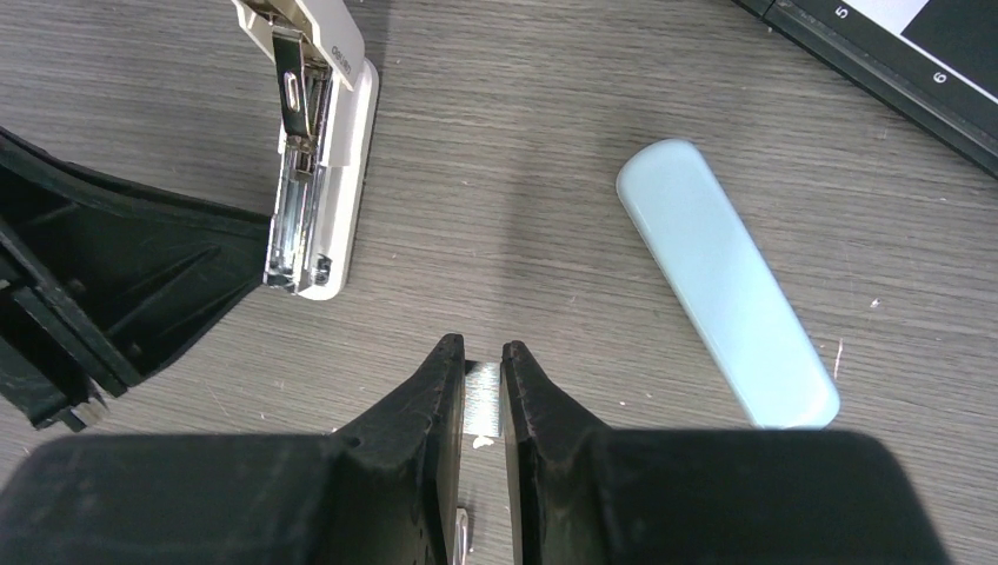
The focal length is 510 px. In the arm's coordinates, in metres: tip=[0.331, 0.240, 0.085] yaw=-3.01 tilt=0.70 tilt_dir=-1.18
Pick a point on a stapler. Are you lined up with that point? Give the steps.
Stapler: at (303, 30)
Where the gripper would land, going straight down: (520, 297)
Offset right in the image ≈ -0.064 m
Offset up in the image ≈ 0.096 m
Image right, in the arm's axes = (cos(yaw), sin(yaw)) = (cos(-3.01), sin(-3.01)) = (-0.991, -0.131)
Image up, in the arm's axes = (-sin(yaw), cos(yaw)) = (0.131, -0.991)
Move = offset right * image right + offset up * image up = -0.064 * (-0.991, -0.131) + 0.096 * (0.131, -0.991) = (0.076, -0.087) m
Goal = tip + move = (0.331, 0.240) + (0.076, -0.087) = (0.407, 0.153) m
Distance to move = sqrt(0.076^2 + (-0.087)^2) = 0.116 m
Lined up (within 0.02 m)? 0.116 >= 0.02, so no
